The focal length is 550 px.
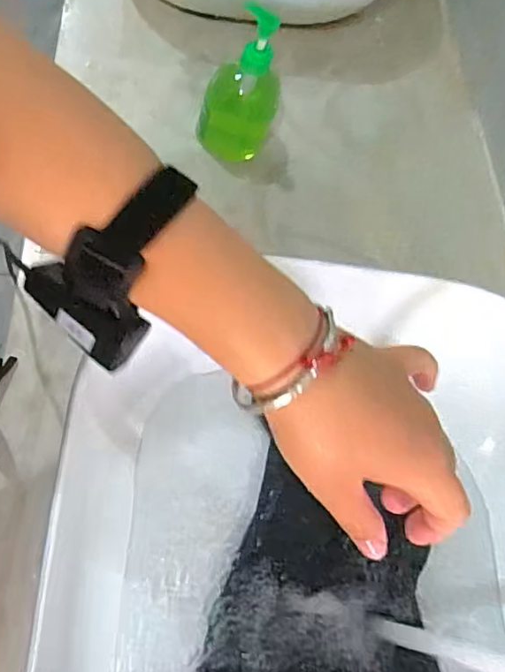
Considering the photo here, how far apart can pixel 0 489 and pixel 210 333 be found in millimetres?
312

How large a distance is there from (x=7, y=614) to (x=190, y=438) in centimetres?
19.9

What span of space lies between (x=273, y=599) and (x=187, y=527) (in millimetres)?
75

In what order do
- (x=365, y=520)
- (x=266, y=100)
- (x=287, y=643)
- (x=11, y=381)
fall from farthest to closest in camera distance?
(x=266, y=100), (x=11, y=381), (x=287, y=643), (x=365, y=520)

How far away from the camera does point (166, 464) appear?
0.462 m

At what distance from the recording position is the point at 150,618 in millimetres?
419

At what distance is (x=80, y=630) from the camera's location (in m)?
0.391

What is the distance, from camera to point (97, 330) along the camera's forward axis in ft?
0.911

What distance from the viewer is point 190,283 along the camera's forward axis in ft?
0.801

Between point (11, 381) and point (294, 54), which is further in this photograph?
point (294, 54)

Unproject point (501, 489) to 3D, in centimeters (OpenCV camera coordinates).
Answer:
(17.5, 11.0, 51.0)

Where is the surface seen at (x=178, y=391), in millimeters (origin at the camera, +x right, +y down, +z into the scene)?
(-71, 44, 473)

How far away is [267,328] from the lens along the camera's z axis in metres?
0.254

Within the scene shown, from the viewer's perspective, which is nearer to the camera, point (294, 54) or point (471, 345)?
point (471, 345)

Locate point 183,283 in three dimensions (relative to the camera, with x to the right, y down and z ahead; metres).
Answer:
(-0.034, -0.025, 0.244)

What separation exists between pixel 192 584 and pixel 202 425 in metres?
0.115

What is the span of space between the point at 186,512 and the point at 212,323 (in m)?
0.248

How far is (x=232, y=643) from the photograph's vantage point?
42.8cm

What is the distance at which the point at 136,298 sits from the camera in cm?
25.7

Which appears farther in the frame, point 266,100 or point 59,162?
point 266,100

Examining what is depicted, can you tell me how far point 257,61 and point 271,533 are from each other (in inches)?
16.91

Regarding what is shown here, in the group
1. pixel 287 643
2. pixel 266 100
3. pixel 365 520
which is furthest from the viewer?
pixel 266 100

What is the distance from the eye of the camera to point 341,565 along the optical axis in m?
0.461
